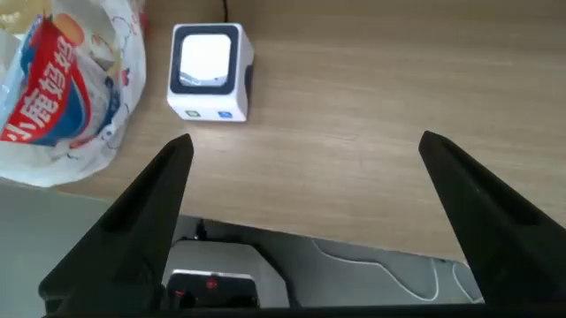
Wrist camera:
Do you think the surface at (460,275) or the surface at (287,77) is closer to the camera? the surface at (287,77)
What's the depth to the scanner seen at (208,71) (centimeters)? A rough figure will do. approx. 37 cm
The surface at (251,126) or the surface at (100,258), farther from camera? the surface at (251,126)
